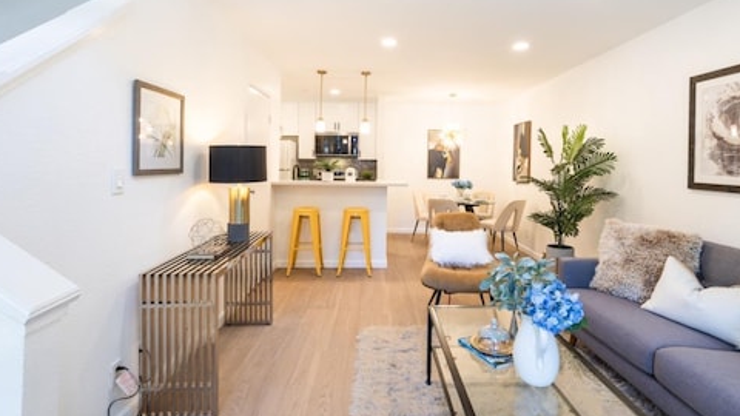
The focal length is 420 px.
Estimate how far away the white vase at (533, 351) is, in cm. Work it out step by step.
Endpoints: (528, 316), (528, 385)
Real span ≈ 27.6 cm
Span in pixels = 385 − 316 = 69 px
Distance = focal length × real span / span in pixels = 420 × 27.6 / 69 = 168.0 cm
